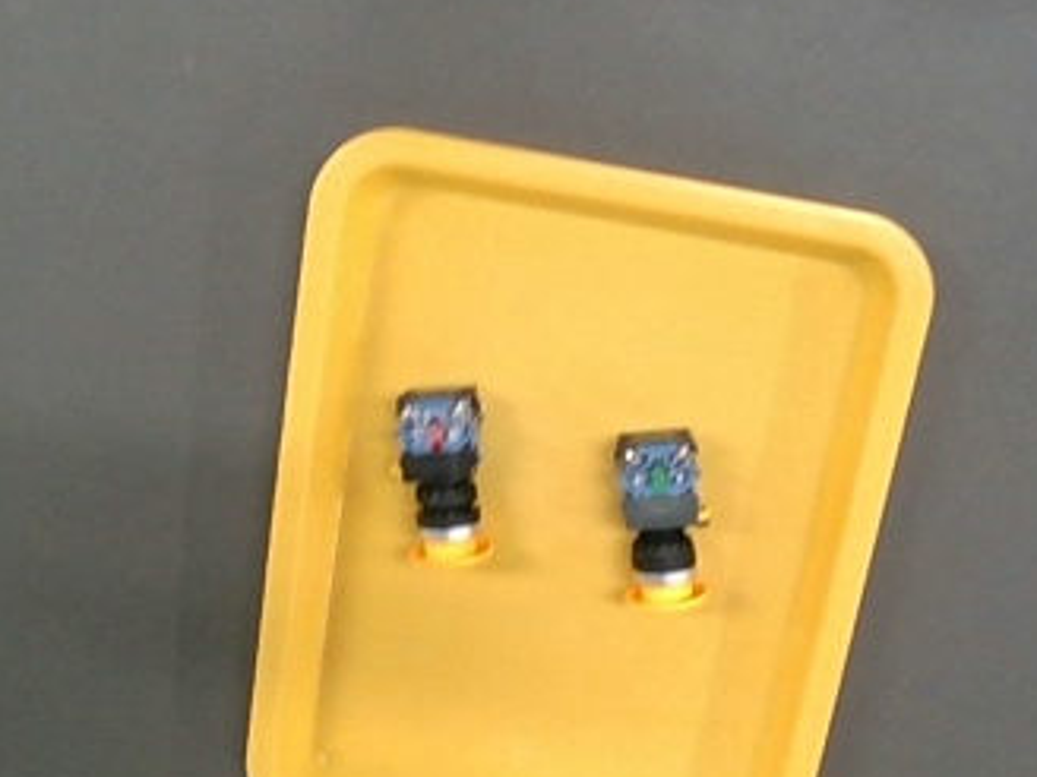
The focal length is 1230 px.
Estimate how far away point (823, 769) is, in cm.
59.6
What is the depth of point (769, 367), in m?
0.546
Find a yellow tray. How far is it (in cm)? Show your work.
Position in the image: (504, 718)
Edge pixels: (279, 469), (864, 574)
Apparent size = √((864 - 279)² + (574 - 469)²) = 594 px
Actual size ≈ 26.2 cm
Depth = focal length × actual size / apparent size = 1230 × 26.2 / 594 = 54.3 cm
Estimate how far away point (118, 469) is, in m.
0.576
